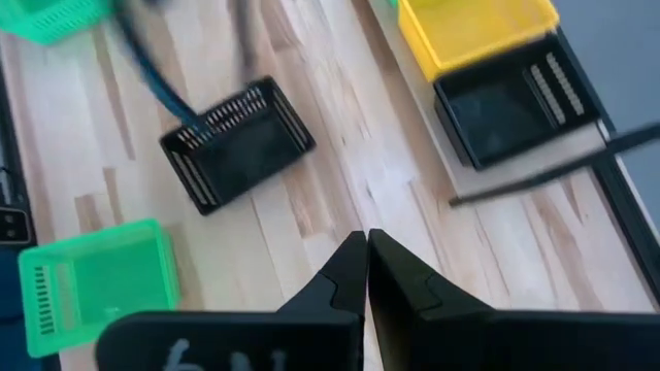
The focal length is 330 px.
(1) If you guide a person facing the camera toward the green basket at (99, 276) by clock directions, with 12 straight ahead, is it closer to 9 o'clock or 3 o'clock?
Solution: 3 o'clock
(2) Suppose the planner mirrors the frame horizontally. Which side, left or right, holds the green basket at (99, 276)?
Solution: right
